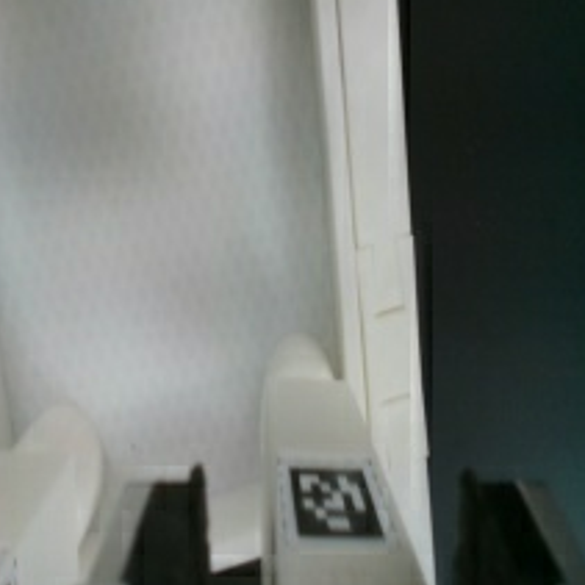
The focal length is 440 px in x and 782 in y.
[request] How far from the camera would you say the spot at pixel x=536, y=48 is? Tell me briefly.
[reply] Roughly 7.4in.
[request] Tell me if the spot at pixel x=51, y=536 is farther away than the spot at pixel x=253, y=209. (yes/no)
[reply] no
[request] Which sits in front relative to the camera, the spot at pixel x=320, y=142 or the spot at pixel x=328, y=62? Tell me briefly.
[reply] The spot at pixel x=328, y=62, it seems.
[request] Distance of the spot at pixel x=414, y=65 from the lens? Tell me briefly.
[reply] The spot at pixel x=414, y=65 sits about 7.3in away.
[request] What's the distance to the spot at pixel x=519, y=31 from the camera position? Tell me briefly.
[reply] Roughly 7.3in.
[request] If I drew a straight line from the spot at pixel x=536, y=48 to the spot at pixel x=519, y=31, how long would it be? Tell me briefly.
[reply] About 0.3in.
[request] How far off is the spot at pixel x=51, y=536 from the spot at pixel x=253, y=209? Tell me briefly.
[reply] It comes to 3.9in.
